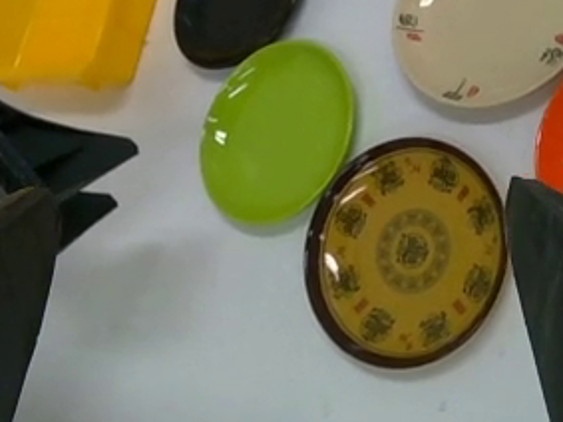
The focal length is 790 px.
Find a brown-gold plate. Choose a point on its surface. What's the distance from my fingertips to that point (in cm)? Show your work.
Where the fingertips would meet: pixel (280, 201), depth ≈ 14.9 cm
Brown-gold plate: pixel (404, 247), depth ≈ 52.2 cm
Ahead = object depth - fingertip depth = 52.2 - 14.9 = 37.3 cm
Right of the fingertips ≈ 6.9 cm
Down from the fingertips ≈ 7.9 cm
Distance = sqrt(ahead^2 + right^2 + down^2) = sqrt(37.3^2 + 6.9^2 + 7.9^2) = 38.7 cm
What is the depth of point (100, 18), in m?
0.733
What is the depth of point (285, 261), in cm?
57.9
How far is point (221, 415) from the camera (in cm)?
56.5
